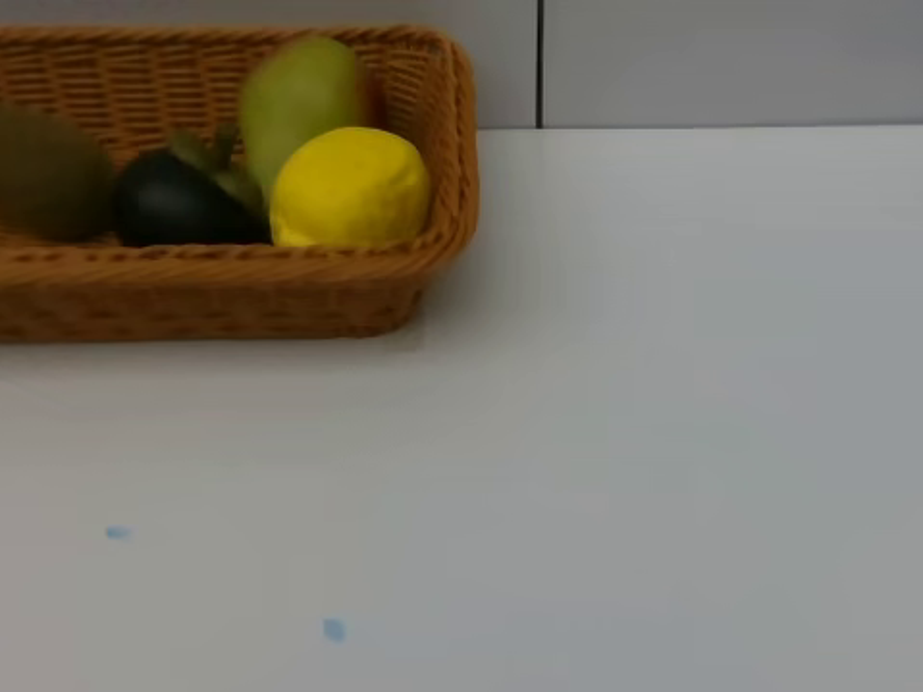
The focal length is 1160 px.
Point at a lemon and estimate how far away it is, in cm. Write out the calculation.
Location: (353, 184)
Endpoints: (276, 186), (430, 186)
Apparent size = 430 - 276 = 154 px
Physical size ≈ 6.7 cm
Distance = focal length · physical size / apparent size = 1160 · 6.7 / 154 = 50.5 cm
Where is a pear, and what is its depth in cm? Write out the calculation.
Location: (303, 95)
Endpoints: (245, 146), (357, 58)
Apparent size = √((357 - 245)² + (146 - 58)²) = 142 px
Physical size ≈ 6.9 cm
Distance = focal length · physical size / apparent size = 1160 · 6.9 / 142 = 56.4 cm
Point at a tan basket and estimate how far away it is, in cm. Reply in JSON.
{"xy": [131, 85], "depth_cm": 60.9}
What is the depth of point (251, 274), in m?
0.474
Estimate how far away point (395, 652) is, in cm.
42.8
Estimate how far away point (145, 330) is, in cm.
52.6
